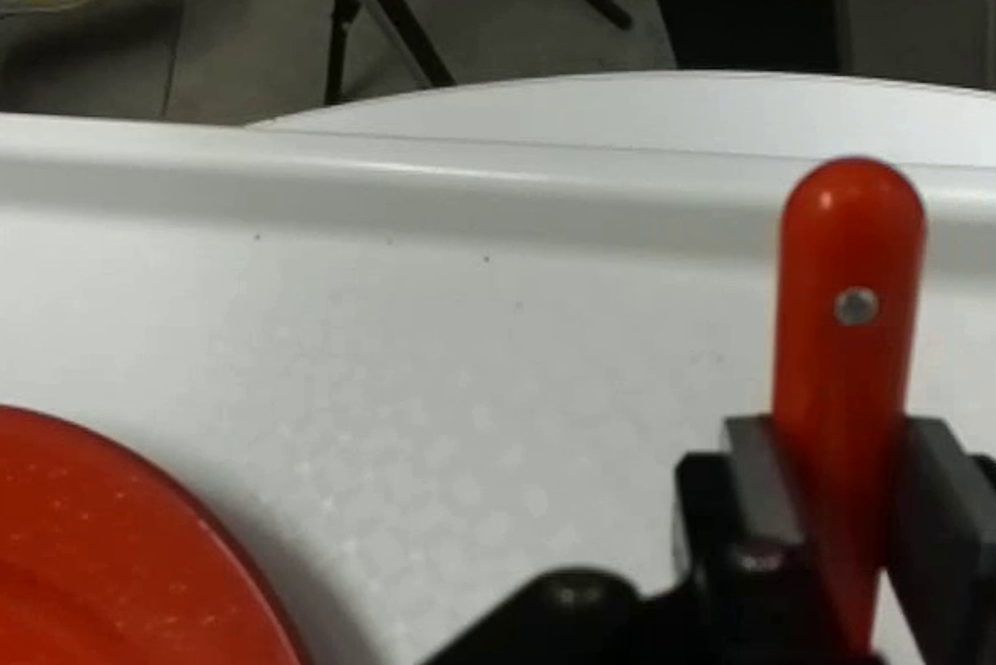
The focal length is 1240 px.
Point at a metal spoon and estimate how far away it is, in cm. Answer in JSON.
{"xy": [849, 351], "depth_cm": 15.2}
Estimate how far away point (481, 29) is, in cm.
131.1
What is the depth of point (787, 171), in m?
0.268
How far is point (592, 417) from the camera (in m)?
0.288
